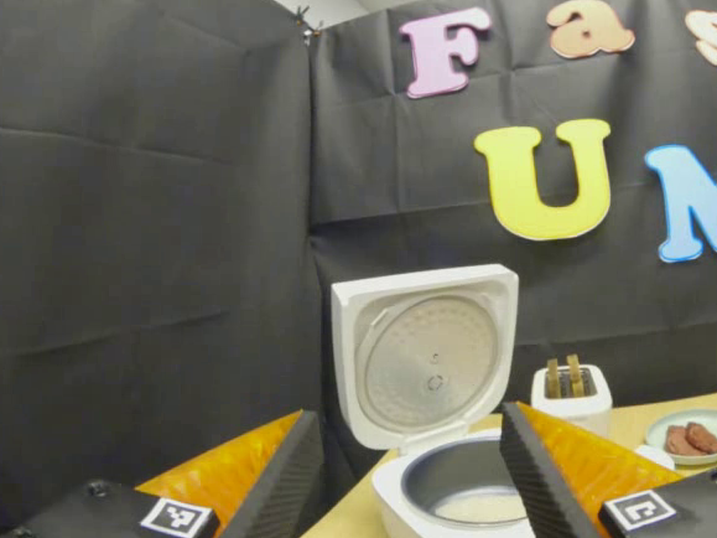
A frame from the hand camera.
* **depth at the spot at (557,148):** 0.885 meters
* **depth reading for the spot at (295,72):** 1.258 meters
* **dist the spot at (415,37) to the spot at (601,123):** 0.702 meters
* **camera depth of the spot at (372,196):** 1.137 meters
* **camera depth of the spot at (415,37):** 1.106 meters
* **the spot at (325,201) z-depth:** 1.211 meters
